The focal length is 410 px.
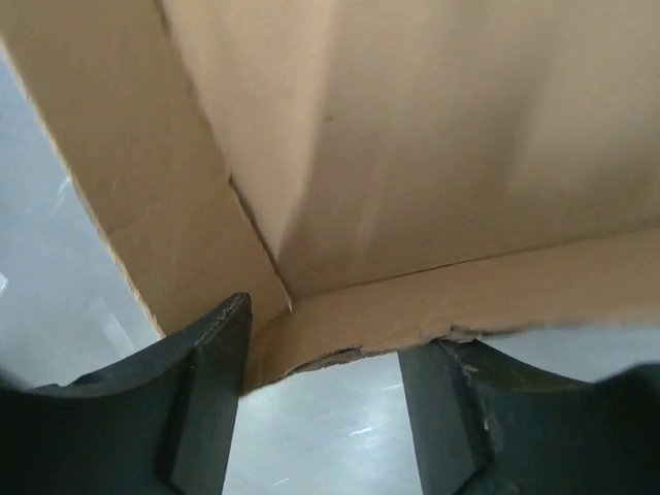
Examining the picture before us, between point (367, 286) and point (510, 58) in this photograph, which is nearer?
point (510, 58)

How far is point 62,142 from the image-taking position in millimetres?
117

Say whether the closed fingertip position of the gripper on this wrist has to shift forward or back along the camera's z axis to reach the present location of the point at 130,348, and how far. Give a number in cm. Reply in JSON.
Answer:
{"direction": "forward", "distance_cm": 9.9}

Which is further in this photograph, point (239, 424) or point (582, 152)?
point (239, 424)

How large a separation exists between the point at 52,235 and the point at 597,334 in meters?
0.276

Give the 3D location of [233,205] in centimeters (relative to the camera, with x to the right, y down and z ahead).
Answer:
(-3.6, -1.9, 16.3)

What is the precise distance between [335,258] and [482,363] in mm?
88

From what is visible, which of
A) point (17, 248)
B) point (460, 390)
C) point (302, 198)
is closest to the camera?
point (460, 390)

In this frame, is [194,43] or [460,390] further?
[194,43]

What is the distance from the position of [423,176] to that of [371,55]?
4.3 centimetres

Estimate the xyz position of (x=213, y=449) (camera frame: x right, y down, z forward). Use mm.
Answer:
(-29, 51, 105)

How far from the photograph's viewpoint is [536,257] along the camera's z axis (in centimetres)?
12.9

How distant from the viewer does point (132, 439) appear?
0.062m

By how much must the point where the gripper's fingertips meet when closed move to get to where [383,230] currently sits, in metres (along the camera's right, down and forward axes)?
(0.024, -0.026, 0.002)

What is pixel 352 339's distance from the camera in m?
0.126

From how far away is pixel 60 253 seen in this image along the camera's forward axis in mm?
240

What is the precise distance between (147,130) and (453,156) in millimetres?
103

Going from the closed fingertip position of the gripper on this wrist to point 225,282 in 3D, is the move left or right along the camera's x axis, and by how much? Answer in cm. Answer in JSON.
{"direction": "left", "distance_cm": 3.6}

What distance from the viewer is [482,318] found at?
0.362ft

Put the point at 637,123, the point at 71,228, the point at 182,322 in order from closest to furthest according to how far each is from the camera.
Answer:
the point at 637,123
the point at 182,322
the point at 71,228

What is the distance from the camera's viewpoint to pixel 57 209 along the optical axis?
0.740 ft

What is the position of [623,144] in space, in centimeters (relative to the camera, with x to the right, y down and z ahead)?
(8.5, -3.1, 11.4)

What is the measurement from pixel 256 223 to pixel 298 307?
0.040m

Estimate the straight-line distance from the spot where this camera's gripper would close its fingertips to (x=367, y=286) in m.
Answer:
0.023

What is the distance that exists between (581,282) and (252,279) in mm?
113

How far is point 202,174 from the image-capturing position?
0.504ft

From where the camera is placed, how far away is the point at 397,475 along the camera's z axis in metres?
0.201
